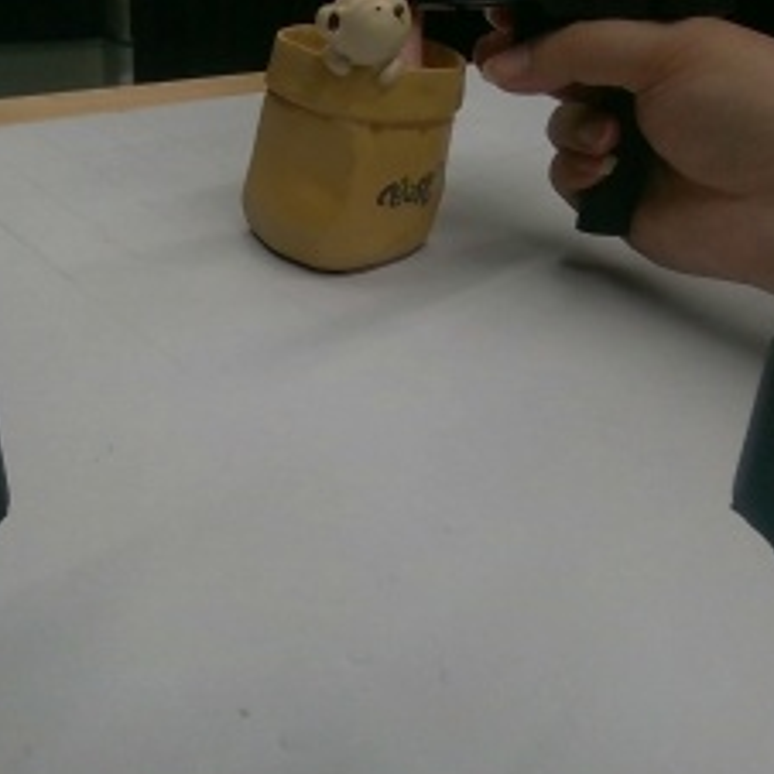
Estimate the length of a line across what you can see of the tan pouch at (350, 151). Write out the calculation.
Physical size ≈ 7.1 cm
Edges: (328, 267), (367, 69)
Apparent size = √((367 - 328)² + (267 - 69)²) = 202 px
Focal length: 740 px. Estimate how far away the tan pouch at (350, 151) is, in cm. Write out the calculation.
Depth = focal length × physical size / apparent size = 740 × 7.1 / 202 = 26.0 cm
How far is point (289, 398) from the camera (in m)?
0.225
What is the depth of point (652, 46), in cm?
25.0
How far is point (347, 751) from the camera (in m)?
0.140
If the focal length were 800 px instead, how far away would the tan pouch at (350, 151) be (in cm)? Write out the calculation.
Depth = focal length × physical size / apparent size = 800 × 7.1 / 202 = 28.1 cm
